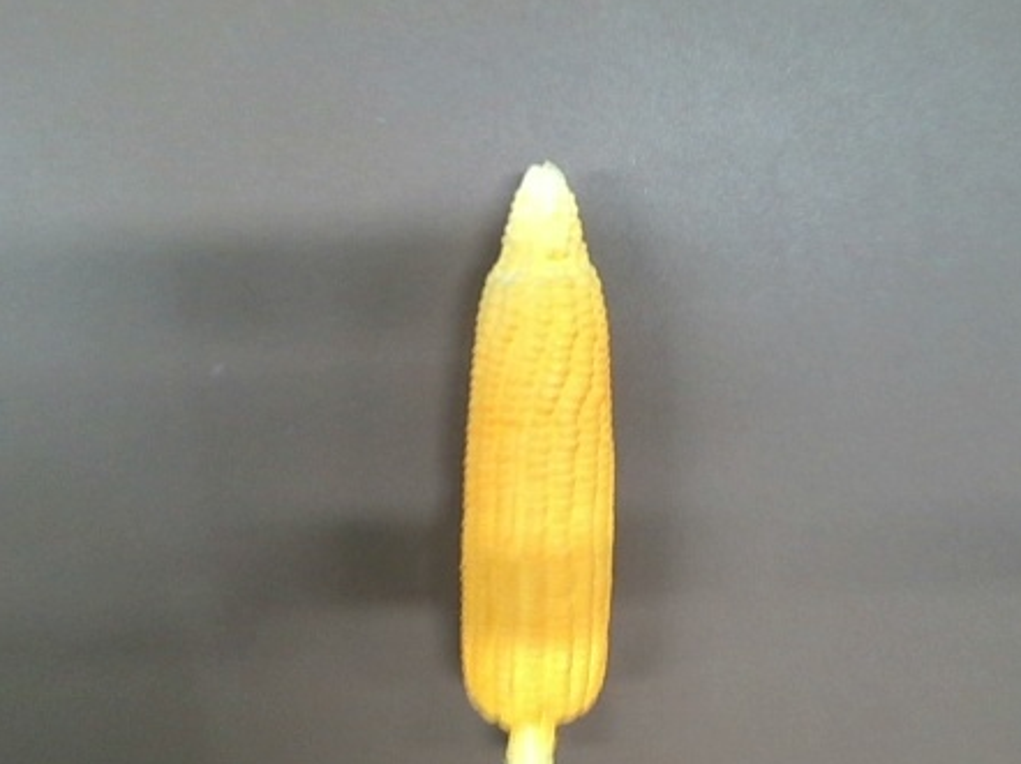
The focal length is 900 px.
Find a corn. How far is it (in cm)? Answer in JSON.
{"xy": [539, 439], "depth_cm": 26.6}
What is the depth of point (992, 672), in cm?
33.7
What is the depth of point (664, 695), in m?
0.342
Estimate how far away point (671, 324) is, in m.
0.299
